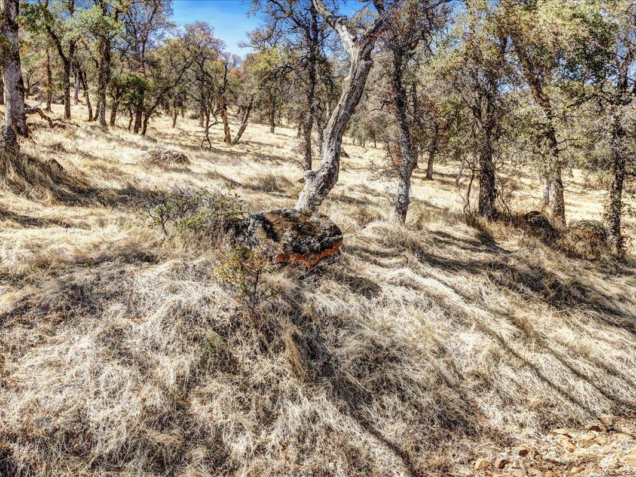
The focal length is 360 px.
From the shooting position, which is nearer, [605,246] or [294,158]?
[605,246]

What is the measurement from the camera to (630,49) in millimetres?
8536

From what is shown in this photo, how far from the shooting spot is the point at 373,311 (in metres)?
4.99

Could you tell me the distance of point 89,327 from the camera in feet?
11.6

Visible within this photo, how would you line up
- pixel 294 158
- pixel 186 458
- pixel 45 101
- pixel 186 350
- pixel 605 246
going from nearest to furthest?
pixel 186 458, pixel 186 350, pixel 605 246, pixel 294 158, pixel 45 101

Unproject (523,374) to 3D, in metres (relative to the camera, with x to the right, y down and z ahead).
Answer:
(2.60, 1.73, 4.67)

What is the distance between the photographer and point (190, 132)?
25854 millimetres

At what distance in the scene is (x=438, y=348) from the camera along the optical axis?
15.2ft

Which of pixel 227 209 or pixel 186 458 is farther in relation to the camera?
pixel 227 209

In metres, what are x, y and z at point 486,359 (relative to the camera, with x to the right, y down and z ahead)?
(2.14, 1.55, 4.67)

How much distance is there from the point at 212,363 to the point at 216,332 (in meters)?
0.36

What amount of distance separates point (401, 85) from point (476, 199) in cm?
598

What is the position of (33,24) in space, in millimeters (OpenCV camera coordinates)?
(-6067, -4557, 7377)

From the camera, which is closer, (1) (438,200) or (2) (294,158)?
(1) (438,200)

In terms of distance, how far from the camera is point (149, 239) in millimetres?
5155

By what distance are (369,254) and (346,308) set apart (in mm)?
2002

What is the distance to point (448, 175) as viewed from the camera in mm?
26177

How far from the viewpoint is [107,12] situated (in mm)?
17238

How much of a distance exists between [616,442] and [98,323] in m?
5.58

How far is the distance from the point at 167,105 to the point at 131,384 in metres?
18.9

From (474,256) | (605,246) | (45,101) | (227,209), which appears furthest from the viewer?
(45,101)

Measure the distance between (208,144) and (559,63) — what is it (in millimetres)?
17032

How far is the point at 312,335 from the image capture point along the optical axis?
4.29m
